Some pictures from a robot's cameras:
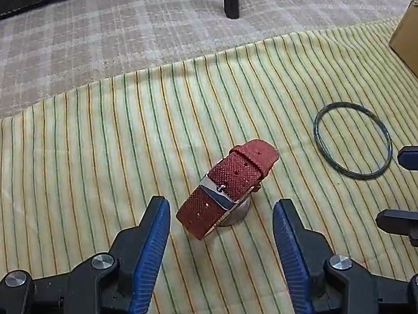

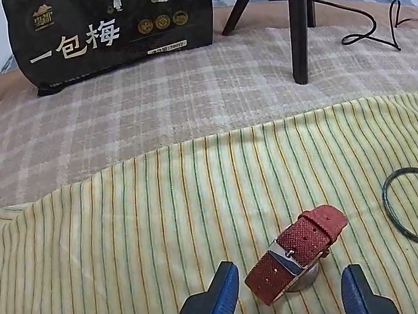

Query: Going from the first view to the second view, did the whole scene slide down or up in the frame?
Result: down
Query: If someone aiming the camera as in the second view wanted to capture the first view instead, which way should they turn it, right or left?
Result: right
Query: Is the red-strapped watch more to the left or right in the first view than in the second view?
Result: left
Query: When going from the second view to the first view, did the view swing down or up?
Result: down
